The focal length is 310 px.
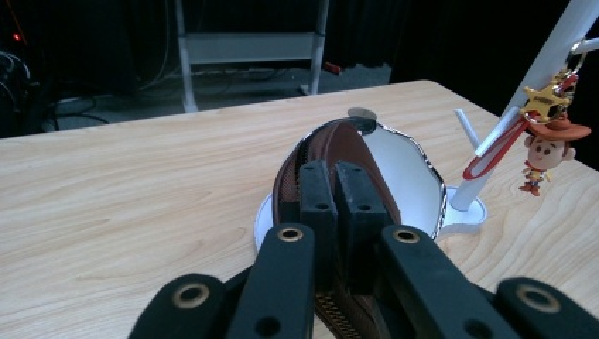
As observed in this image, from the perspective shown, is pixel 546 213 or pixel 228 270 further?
pixel 546 213

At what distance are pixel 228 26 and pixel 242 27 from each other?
0.08m

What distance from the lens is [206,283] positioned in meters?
0.06

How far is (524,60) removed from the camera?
3.041 ft

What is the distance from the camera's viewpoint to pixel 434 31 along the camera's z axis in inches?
46.87

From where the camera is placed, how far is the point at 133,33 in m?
1.60

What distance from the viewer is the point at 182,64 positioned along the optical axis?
1563 mm

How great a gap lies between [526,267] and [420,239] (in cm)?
31.4

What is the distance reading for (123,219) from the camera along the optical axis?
11.60 inches

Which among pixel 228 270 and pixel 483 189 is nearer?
pixel 228 270

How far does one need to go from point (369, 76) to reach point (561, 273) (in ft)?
7.77

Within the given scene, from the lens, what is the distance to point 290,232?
7.4cm

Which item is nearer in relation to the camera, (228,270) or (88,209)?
(228,270)

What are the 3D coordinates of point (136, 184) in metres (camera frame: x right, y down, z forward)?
(-0.178, 0.016, 0.333)

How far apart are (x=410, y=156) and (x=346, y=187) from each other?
0.20 meters

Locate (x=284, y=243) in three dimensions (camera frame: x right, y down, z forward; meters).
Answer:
(-0.003, 0.016, 0.068)

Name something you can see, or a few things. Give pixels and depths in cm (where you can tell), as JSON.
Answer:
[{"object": "brown pouch", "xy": [332, 151]}, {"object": "small cowboy keychain", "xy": [543, 144], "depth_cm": 25.4}]

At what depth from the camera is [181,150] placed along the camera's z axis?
0.39 m
